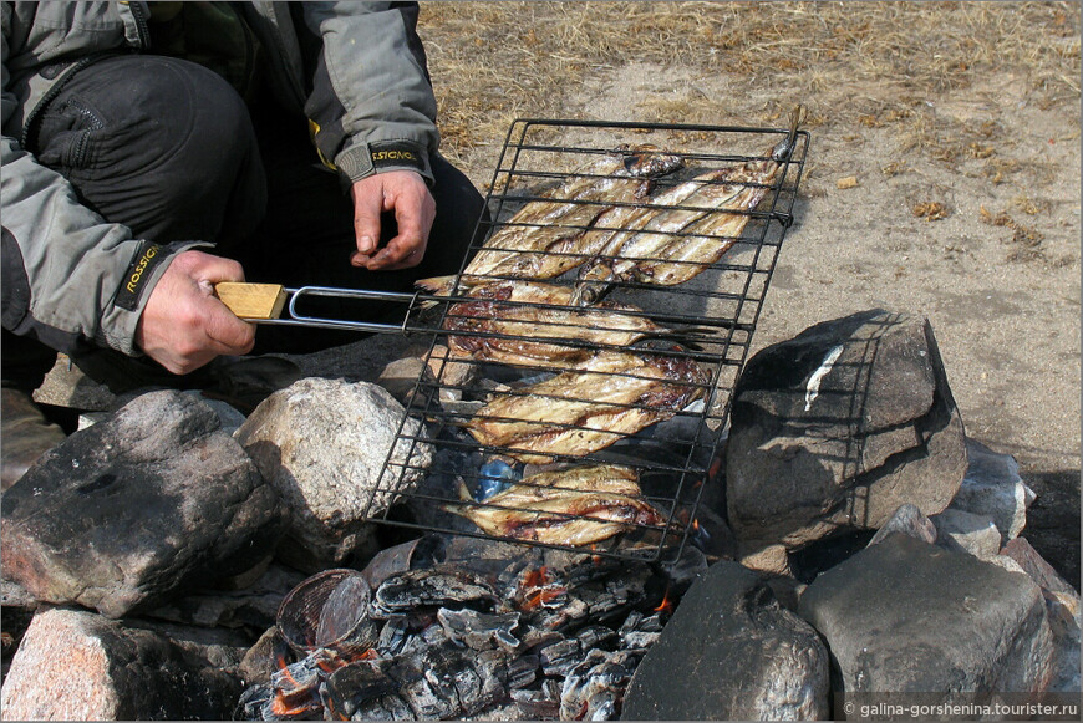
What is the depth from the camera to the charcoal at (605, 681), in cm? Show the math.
Edges: (559, 719), (640, 654)
Physical size across the line of sight ≈ 24.9 cm
Apparent size = √((640 - 559)² + (719 - 654)²) = 104 px
Focal length ≈ 930 px
Distance = focal length · physical size / apparent size = 930 · 24.9 / 104 = 222.7 cm
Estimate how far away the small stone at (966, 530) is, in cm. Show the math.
Edges: (931, 520), (1001, 536)
Physical size across the line of sight ≈ 21.5 cm
Apparent size = √((1001 - 931)² + (536 - 520)²) = 72 px
Distance = focal length · physical size / apparent size = 930 · 21.5 / 72 = 277.7 cm
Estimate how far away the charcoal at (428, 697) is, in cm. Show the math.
Edges: (400, 693), (454, 693)
Physical size across the line of sight ≈ 13.1 cm
Apparent size = 454 - 400 = 54 px
Distance = focal length · physical size / apparent size = 930 · 13.1 / 54 = 225.6 cm
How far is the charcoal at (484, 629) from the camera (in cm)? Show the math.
Edges: (437, 618), (519, 625)
Physical size across the line of sight ≈ 21.2 cm
Apparent size = √((519 - 437)² + (625 - 618)²) = 82 px
Distance = focal length · physical size / apparent size = 930 · 21.2 / 82 = 240.4 cm
